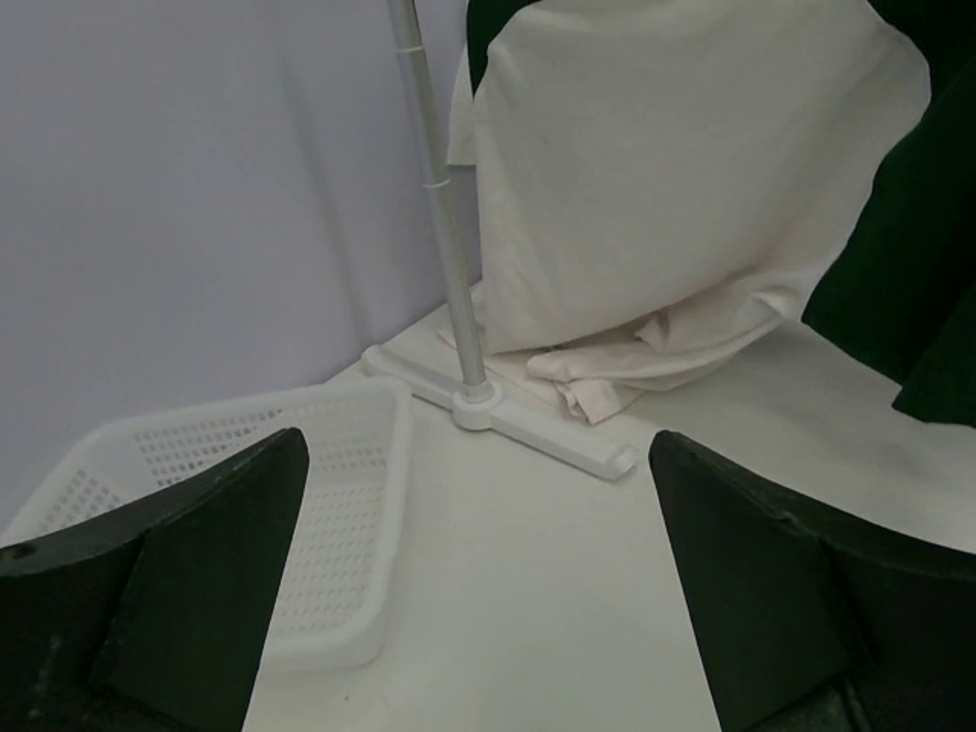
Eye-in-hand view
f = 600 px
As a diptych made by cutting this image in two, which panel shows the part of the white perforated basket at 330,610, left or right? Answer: left
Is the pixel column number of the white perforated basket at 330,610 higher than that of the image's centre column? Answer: no
